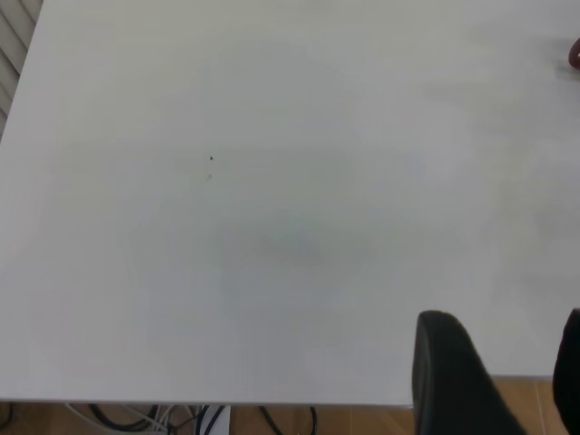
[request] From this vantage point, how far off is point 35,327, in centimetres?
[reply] 47.9cm
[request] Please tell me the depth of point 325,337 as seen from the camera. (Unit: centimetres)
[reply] 46.6cm
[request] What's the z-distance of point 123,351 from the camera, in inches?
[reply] 18.4in
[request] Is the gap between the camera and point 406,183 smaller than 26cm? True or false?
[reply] false
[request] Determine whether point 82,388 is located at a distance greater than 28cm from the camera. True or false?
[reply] true
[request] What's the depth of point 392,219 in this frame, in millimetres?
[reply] 514mm
